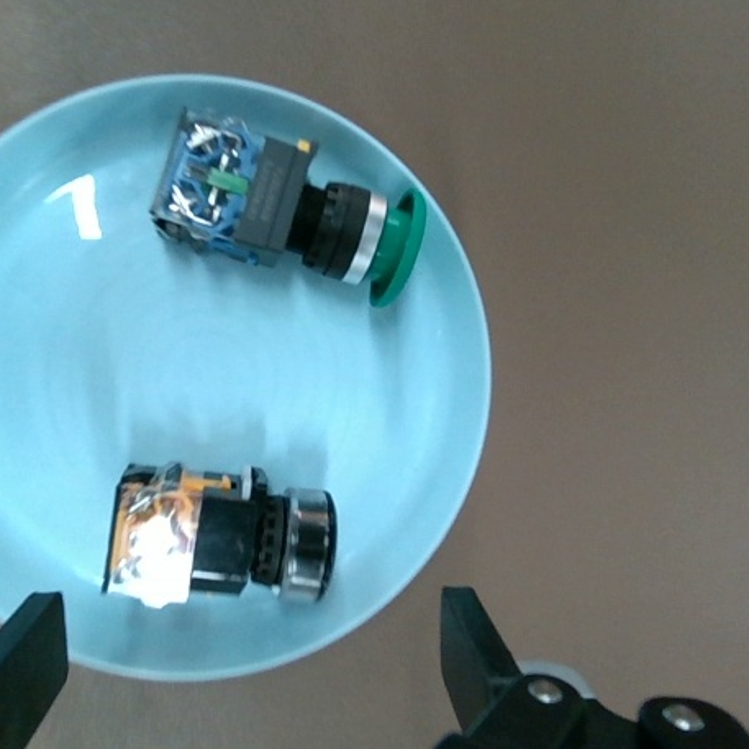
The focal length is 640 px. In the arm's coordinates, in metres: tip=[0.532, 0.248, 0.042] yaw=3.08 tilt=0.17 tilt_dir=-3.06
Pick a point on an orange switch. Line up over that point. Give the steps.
Orange switch: pixel (223, 533)
Where the gripper would land: (249, 570)
Error right in the picture ~ -0.008 m
Error up in the picture ~ 0.012 m
Picture right, in the arm's axes = (cos(yaw), sin(yaw)) = (cos(3.08), sin(3.08)) = (-0.998, 0.062)
Picture up, in the arm's axes = (-sin(yaw), cos(yaw)) = (-0.062, -0.998)
Move = error right * picture right + error up * picture up = -0.008 * (-0.998, 0.062) + 0.012 * (-0.062, -0.998) = (0.007, -0.012) m
New position = tip + move = (0.532, 0.248) + (0.007, -0.012) = (0.539, 0.236) m
Distance to move = sqrt(0.007**2 + (-0.012)**2) = 0.014 m
Already lined up (within 0.02 m)? 0.014 < 0.02, so yes
